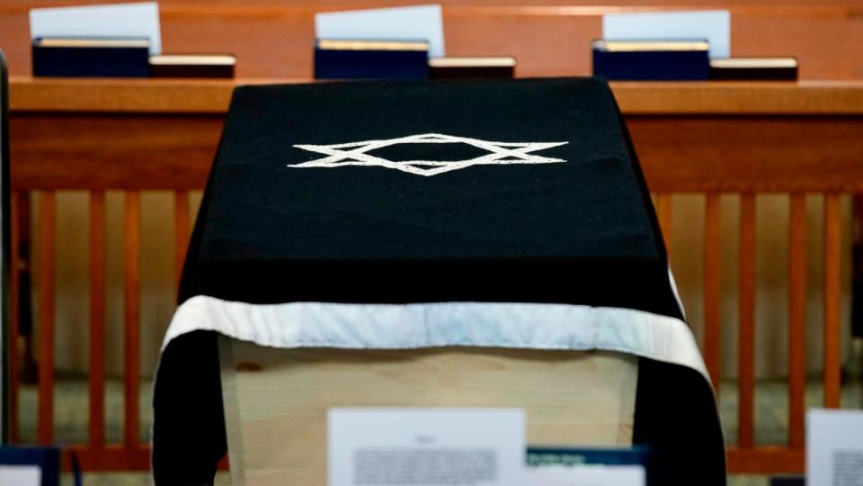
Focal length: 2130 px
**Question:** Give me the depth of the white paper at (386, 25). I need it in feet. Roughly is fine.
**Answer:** The white paper at (386, 25) is at a depth of 12 ft.

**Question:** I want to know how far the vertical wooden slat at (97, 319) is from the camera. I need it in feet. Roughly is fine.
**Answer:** Looking through the camera, the vertical wooden slat at (97, 319) is about 12 ft away.

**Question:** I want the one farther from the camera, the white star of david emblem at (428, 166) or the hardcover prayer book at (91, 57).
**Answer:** Of the two, the white star of david emblem at (428, 166) and the hardcover prayer book at (91, 57), the farther is the hardcover prayer book.

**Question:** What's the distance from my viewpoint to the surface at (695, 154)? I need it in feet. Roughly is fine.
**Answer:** From the lens, the surface at (695, 154) is about 12 ft away.

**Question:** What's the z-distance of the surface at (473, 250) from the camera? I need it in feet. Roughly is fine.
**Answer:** In this image, the depth of the surface at (473, 250) is roughly 8 ft.

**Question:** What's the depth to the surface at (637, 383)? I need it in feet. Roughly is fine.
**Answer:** The surface at (637, 383) is at a depth of 8 ft.

